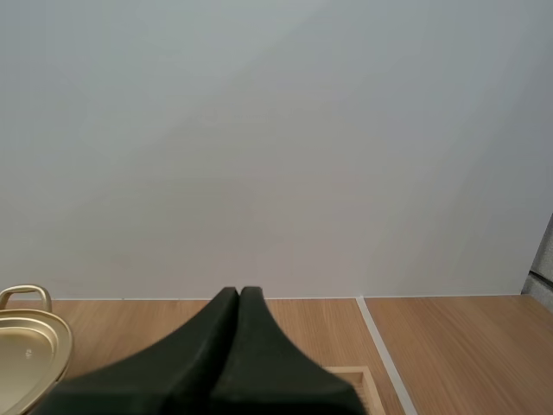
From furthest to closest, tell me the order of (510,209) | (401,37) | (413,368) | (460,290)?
(460,290), (510,209), (413,368), (401,37)

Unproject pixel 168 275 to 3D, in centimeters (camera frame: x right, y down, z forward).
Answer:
(-16.0, 9.3, 48.4)

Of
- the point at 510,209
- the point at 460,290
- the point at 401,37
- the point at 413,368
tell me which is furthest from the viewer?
the point at 460,290

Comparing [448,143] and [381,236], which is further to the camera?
[381,236]

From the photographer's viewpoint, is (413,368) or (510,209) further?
(510,209)

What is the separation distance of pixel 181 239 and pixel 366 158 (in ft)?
0.877

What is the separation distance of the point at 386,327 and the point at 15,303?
1.686 ft

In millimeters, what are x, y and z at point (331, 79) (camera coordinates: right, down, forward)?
(59, -147, 374)

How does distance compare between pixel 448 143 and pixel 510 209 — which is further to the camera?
pixel 510 209

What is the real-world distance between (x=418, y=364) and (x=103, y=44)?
50.4 centimetres

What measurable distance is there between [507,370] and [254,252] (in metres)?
0.338

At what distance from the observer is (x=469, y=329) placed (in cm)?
45.0

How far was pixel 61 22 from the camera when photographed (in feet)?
1.131

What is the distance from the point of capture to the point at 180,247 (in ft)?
1.526

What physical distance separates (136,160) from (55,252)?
0.189 metres

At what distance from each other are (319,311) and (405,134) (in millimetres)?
264

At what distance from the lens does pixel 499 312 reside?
1.582ft

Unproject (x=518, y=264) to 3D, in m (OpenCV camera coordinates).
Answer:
(0.356, 0.080, 0.490)

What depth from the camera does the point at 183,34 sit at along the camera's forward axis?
35.2cm

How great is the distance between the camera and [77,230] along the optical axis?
0.449m

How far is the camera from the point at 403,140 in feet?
1.331

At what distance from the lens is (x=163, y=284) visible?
490mm

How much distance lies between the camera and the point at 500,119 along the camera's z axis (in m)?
0.396
